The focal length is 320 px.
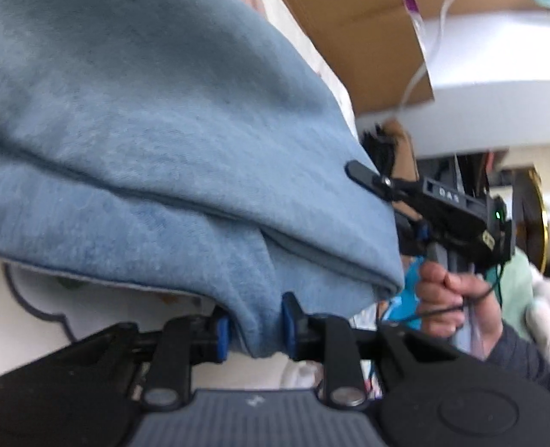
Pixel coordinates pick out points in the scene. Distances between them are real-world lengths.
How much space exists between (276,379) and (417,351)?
0.698ft

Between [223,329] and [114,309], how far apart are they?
0.241 feet

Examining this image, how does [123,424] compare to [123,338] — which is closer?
[123,424]

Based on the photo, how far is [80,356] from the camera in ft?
0.233

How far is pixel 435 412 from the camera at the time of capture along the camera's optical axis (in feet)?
0.165

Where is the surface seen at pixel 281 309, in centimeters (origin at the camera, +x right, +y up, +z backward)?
(0.3, -3.6, -13.1)

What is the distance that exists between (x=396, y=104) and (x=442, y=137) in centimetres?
17.4

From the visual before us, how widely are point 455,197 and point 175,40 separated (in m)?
0.283

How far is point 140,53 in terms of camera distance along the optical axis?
0.123m

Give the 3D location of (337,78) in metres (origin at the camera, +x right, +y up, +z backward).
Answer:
(0.138, 0.310, -0.624)

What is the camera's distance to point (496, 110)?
62.2 cm

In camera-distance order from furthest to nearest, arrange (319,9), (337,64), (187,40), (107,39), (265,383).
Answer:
1. (337,64)
2. (319,9)
3. (265,383)
4. (187,40)
5. (107,39)

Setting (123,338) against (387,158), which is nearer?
(123,338)

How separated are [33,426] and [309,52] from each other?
0.560 meters

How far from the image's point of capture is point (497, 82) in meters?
0.563

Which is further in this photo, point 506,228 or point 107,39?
point 506,228

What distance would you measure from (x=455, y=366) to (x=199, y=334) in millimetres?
77

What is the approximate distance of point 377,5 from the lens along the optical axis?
1.654 ft

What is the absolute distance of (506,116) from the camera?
0.624 m

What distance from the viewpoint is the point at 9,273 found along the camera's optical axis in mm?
93

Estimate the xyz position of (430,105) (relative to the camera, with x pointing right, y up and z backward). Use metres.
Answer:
(0.385, 0.287, -0.674)

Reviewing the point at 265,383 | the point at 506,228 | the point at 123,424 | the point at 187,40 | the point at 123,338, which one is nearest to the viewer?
the point at 123,424

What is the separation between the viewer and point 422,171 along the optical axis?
3.498ft
